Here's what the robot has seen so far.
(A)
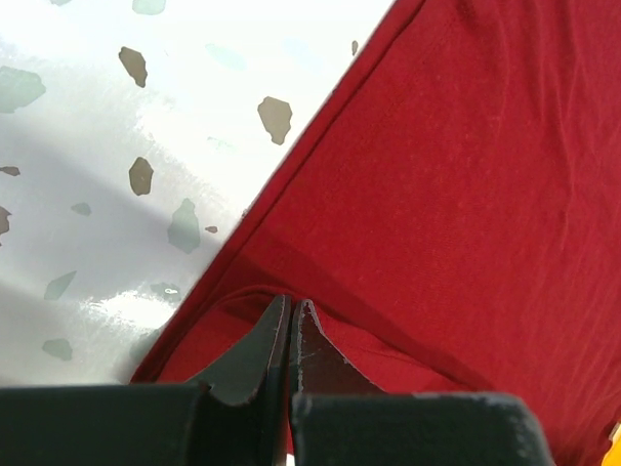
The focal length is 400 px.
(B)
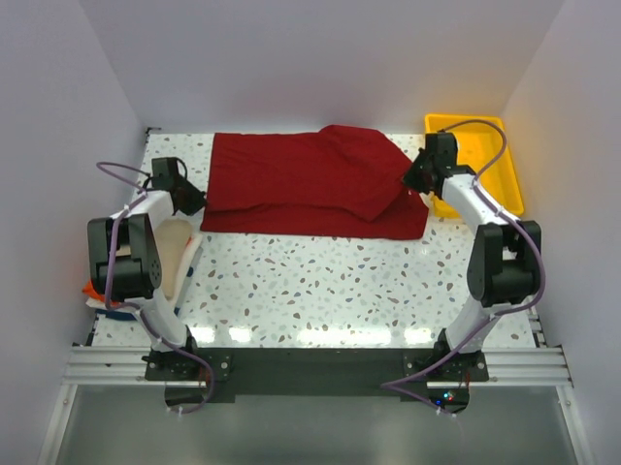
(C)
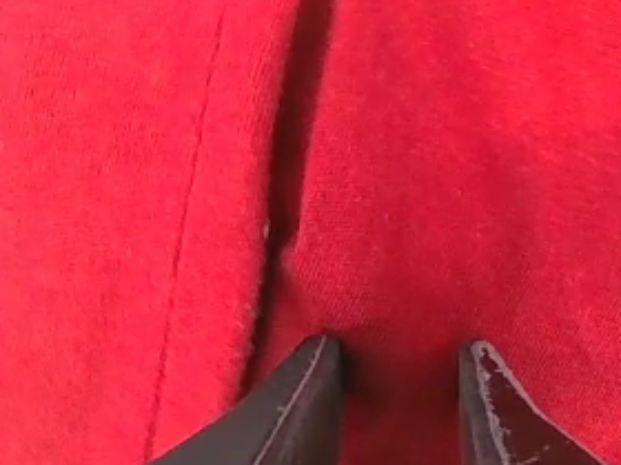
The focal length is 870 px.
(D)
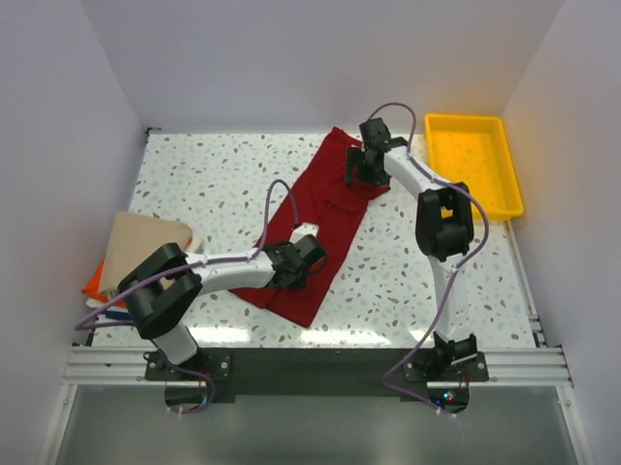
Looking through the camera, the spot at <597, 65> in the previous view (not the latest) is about 13.4 centimeters away.
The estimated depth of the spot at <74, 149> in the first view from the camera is 13.5 centimeters.
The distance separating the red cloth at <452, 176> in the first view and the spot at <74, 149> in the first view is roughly 18.6 centimeters.
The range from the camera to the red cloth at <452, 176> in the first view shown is 22.8 centimeters.
